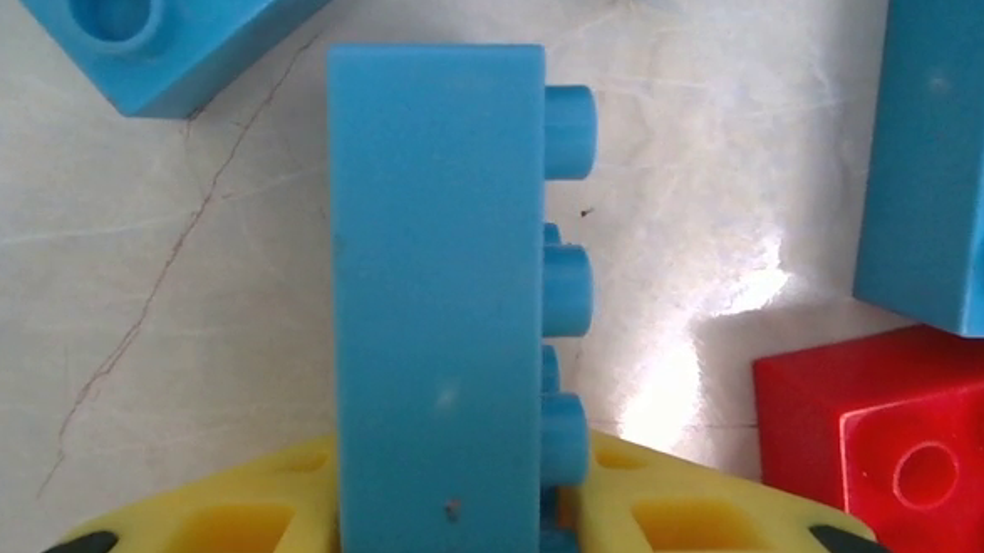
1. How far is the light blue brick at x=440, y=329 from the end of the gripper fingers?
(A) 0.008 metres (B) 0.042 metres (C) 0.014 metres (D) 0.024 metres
(B)
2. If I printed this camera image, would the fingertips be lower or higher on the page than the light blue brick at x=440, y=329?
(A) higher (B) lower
(B)
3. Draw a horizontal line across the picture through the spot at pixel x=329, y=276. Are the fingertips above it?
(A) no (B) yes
(A)
